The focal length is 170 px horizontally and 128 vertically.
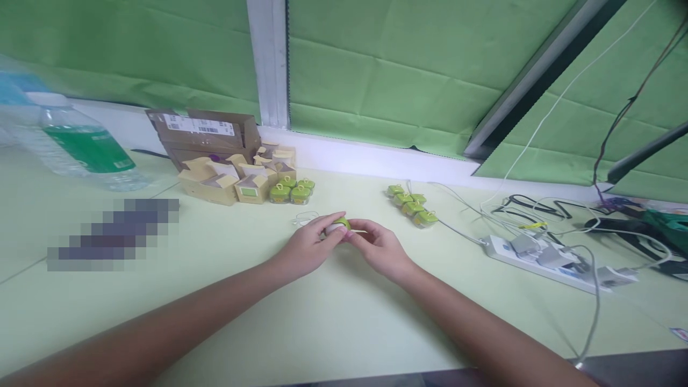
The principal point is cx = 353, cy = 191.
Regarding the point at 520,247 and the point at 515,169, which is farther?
the point at 515,169

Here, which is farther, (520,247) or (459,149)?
(459,149)

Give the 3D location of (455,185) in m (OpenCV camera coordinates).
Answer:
(0.443, -0.035, 0.745)

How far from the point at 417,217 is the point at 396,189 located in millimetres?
141

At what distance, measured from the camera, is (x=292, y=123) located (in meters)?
0.604

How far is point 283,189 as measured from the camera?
428 millimetres

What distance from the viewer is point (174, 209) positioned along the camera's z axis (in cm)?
38.1

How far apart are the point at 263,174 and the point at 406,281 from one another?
1.293ft

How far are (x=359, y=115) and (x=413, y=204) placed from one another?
446 mm

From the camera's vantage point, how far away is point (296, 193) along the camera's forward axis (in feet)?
1.407

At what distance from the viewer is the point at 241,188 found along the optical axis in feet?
1.256

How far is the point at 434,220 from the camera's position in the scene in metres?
0.434

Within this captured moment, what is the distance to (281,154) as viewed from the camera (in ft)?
1.547

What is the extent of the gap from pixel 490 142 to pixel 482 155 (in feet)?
0.282

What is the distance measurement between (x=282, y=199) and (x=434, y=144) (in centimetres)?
66.4

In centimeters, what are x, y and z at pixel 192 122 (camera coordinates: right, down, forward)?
(-34.8, -20.0, 37.2)

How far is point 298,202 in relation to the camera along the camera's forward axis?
1.431 feet

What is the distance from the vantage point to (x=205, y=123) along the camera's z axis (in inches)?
14.87

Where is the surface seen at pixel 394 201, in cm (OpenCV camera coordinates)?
(12.2, 3.8, 51.6)

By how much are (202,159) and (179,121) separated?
12.3 cm
